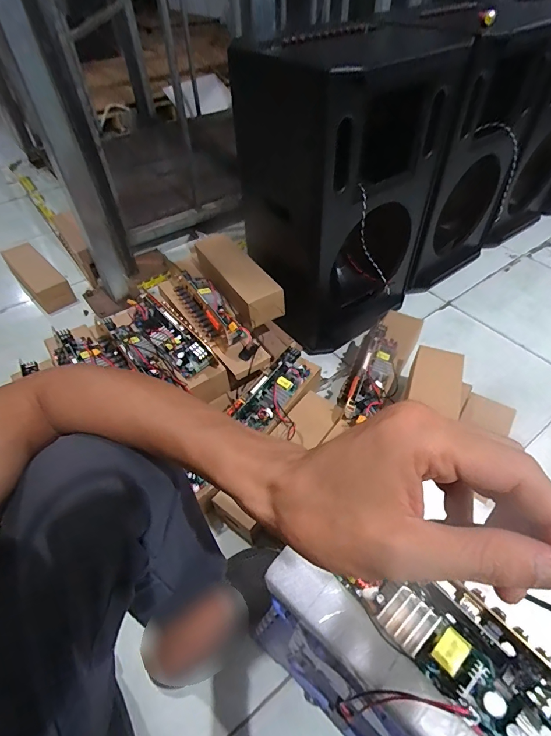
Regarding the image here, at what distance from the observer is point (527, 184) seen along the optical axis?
1369mm

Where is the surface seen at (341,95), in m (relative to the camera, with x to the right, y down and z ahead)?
(0.119, -0.495, 0.701)

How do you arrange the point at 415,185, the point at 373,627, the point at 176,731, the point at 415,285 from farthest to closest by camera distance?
the point at 415,285 > the point at 415,185 > the point at 176,731 > the point at 373,627

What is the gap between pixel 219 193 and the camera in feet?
4.498

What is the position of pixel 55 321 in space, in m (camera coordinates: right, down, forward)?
(-0.630, -0.134, 1.097)

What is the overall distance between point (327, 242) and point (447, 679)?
0.713 meters

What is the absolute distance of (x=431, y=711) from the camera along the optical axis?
0.986 ft

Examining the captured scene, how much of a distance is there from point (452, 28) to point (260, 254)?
63.3 cm

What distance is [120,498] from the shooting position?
0.252 m

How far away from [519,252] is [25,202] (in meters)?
1.763

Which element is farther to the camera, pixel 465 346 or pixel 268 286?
pixel 465 346

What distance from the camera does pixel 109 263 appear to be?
1.132 metres

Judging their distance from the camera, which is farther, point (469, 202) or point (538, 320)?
point (469, 202)

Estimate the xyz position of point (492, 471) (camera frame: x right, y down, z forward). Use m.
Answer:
(0.079, 0.038, 0.138)

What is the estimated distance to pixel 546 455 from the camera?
78.4 centimetres

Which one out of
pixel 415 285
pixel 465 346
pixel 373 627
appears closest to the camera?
pixel 373 627

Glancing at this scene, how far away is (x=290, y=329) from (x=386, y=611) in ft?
2.293

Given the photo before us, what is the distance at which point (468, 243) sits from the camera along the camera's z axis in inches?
46.03

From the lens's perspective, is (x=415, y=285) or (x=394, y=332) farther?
(x=415, y=285)

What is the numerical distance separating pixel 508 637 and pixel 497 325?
0.927 meters

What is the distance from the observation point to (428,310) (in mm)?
1118

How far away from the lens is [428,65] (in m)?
0.657

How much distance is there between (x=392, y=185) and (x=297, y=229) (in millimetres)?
228
